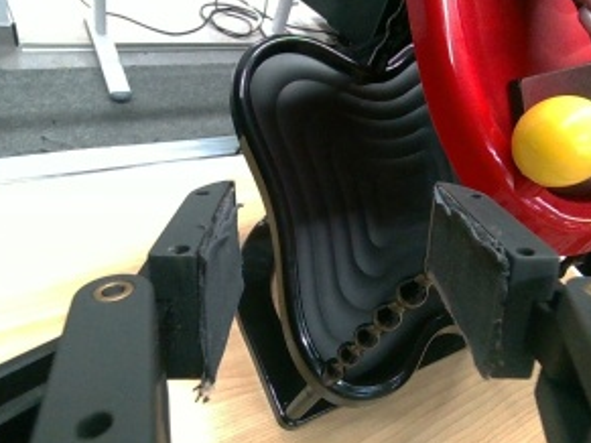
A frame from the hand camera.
**Question:** How far away from the viewer does the surface at [68, 190] sit?
**Answer:** around 47.9 cm

**Question:** Please report the distance between the lens and the surface at [350, 1].
**Answer:** around 202.6 cm

**Question:** Which of the surface at [260, 234] or the surface at [585, 161] is the shorter distance from the camera?
**Answer:** the surface at [585, 161]

**Question:** Could you tell me how far apart the surface at [21, 419] and the surface at [68, 190] really are?
**Answer:** around 46.9 cm

**Question:** Say which is more distant from the camera: the surface at [35, 372] or the surface at [478, 179].
**Answer:** the surface at [478, 179]

**Question:** the depth at the surface at [21, 419]?
**Answer:** around 6.3 cm

